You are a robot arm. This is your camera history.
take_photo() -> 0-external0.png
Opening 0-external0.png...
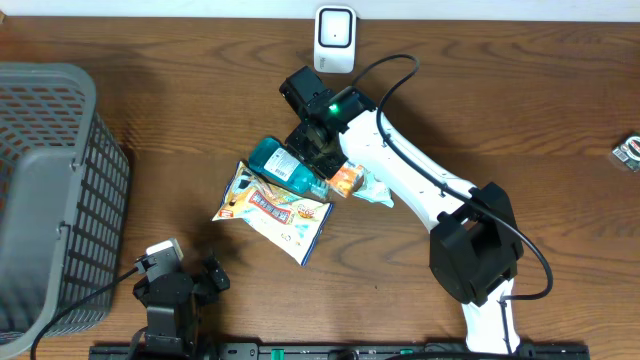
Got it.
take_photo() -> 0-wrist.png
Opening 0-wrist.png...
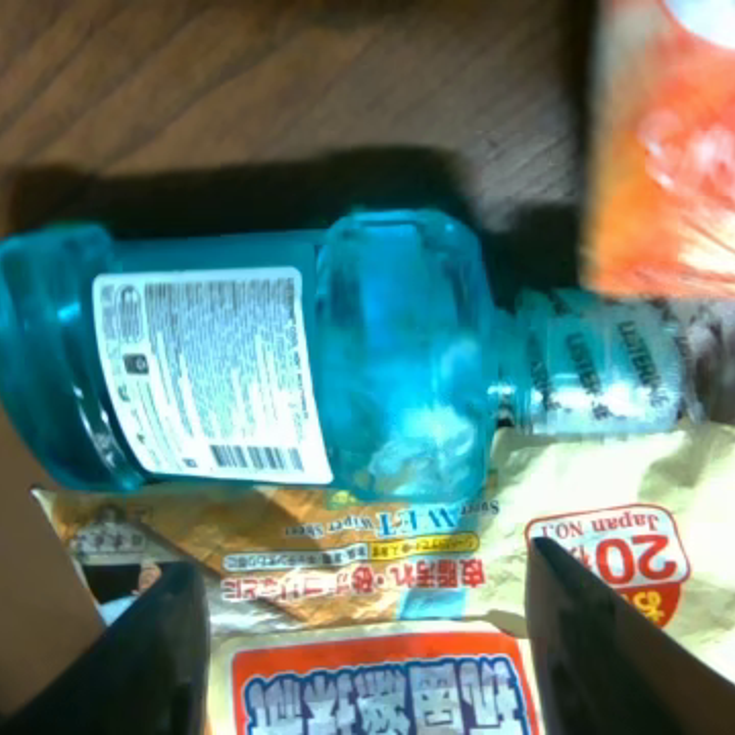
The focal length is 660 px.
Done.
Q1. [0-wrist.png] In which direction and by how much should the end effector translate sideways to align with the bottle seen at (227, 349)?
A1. Left 2.5 centimeters.

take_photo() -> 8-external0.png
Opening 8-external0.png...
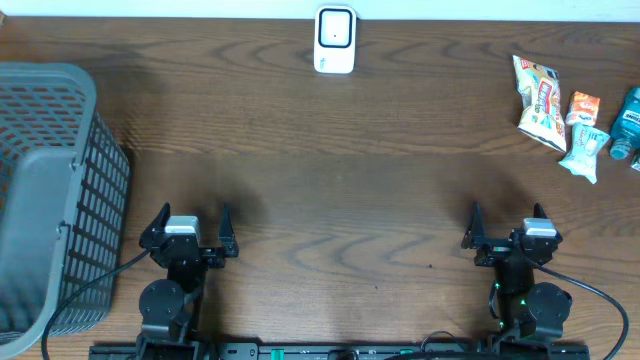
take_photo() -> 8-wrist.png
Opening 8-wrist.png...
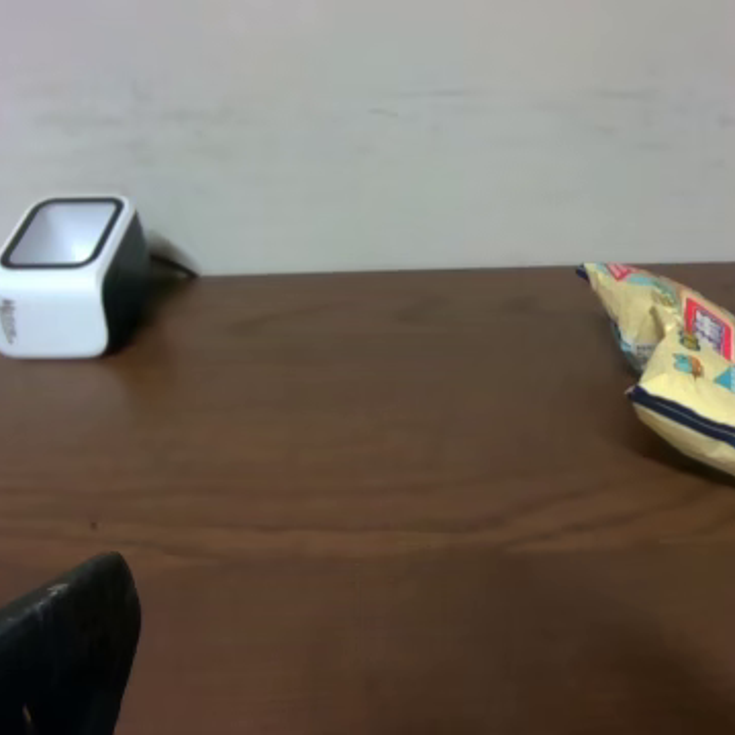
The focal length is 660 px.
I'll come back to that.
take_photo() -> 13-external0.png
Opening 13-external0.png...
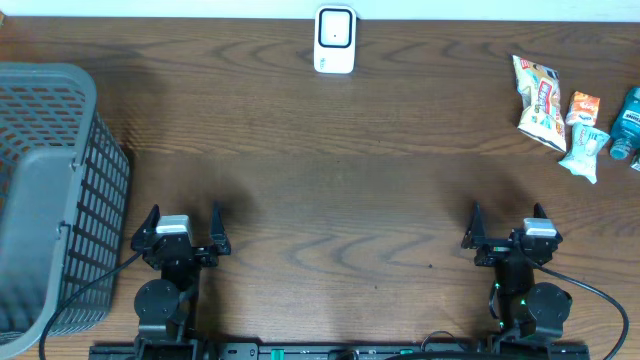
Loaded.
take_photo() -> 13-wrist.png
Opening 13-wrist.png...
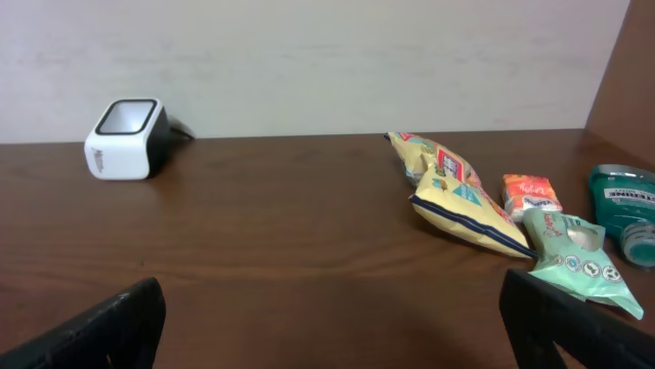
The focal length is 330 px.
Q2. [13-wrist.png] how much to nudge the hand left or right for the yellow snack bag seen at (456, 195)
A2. Right 12.7 centimeters.

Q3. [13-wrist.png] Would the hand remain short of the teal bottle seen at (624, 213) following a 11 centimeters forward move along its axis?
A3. Yes.

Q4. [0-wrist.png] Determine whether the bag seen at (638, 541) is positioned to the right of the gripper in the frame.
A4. Yes.

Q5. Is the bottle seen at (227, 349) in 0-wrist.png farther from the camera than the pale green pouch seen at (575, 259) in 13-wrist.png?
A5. No.

